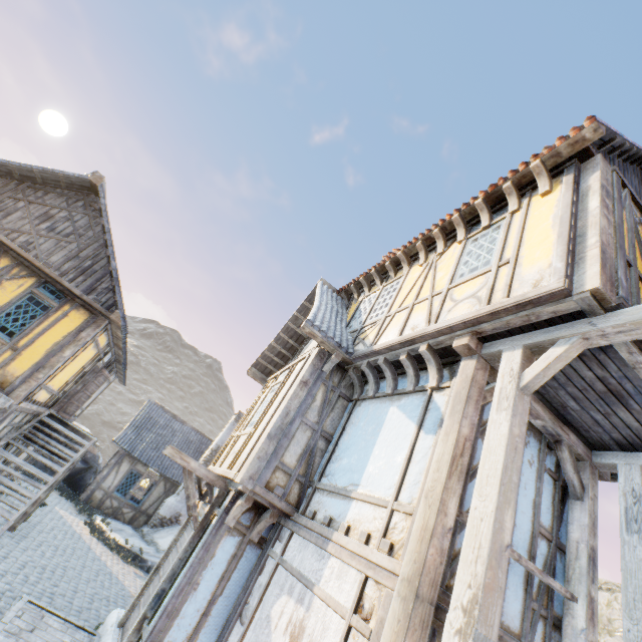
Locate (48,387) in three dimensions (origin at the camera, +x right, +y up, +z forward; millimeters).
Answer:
(-7928, -1942, 9344)

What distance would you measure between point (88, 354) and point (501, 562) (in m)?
12.0

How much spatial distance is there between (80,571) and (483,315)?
45.0ft

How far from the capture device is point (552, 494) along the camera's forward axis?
16.2 ft

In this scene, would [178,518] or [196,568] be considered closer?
[196,568]

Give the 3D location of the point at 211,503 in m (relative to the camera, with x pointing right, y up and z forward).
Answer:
(-2.14, -3.55, 6.25)

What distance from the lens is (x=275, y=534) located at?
18.3 ft

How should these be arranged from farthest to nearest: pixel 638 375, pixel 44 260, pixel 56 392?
pixel 56 392
pixel 44 260
pixel 638 375

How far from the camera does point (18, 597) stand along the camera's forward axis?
7.18m

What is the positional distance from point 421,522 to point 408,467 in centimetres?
93

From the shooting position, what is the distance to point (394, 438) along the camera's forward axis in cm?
488

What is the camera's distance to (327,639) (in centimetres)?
352

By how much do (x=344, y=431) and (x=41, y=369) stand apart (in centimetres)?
824

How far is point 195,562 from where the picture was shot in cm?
521

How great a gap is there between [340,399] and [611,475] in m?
4.74

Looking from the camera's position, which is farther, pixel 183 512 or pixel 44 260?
pixel 183 512

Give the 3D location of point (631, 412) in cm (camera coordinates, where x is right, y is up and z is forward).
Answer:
(405, -120, 419)

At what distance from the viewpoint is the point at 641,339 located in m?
3.42

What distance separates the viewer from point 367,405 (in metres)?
6.13

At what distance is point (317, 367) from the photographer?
6.76 m

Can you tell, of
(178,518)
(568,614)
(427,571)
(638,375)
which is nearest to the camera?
(427,571)

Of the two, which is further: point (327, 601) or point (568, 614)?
point (568, 614)

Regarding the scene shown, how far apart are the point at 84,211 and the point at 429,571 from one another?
478 inches
